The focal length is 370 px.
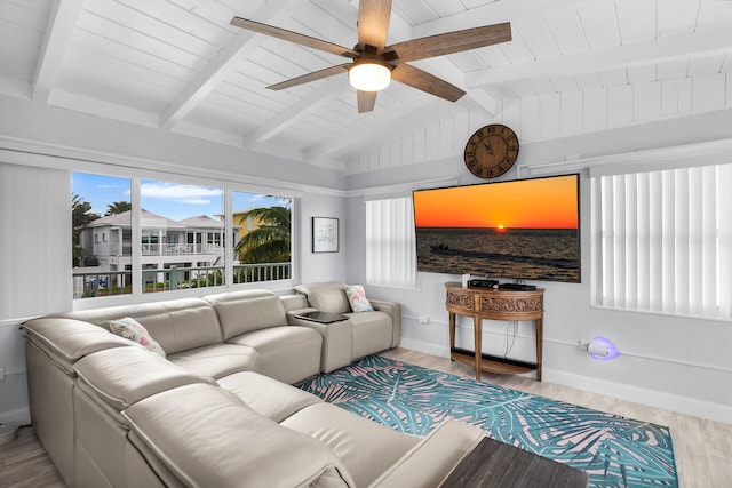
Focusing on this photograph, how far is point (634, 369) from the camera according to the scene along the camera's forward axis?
10.6ft

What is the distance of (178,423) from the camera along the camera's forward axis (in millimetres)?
1086

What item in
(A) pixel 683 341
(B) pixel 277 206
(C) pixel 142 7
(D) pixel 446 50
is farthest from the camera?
(B) pixel 277 206

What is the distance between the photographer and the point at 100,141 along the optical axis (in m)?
3.14

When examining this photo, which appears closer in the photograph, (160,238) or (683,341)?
(683,341)

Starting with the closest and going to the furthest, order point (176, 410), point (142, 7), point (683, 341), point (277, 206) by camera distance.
point (176, 410)
point (142, 7)
point (683, 341)
point (277, 206)

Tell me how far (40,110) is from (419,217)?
144 inches

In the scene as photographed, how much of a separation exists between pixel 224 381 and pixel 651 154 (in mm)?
3781

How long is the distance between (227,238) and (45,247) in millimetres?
1585

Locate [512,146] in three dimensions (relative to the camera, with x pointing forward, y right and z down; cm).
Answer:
(382, 153, -101)

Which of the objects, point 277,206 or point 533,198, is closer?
point 533,198

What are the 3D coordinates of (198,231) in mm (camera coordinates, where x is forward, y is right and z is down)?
(4012, -1832, -138)

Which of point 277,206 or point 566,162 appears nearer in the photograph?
point 566,162

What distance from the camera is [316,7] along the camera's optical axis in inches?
96.7

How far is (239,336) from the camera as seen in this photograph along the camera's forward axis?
3.48m

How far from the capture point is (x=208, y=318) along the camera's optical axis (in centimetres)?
334

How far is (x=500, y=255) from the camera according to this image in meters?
3.90

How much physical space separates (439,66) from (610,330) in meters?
2.80

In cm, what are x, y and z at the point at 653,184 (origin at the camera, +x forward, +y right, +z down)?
(313, 245, -51)

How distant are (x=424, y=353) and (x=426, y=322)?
1.24 feet

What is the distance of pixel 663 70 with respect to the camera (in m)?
2.92

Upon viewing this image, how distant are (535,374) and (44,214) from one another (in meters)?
4.60

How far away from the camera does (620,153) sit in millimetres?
3242
